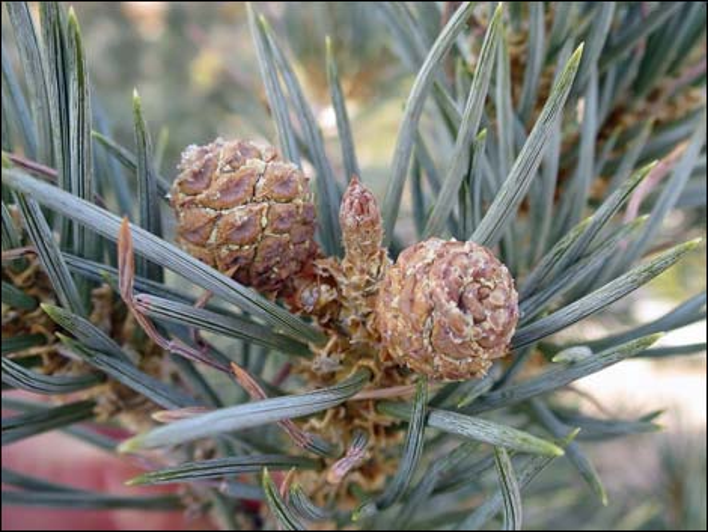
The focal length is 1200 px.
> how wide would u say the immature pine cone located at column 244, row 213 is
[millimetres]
13 mm
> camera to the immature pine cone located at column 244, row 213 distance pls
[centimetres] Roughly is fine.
12 cm
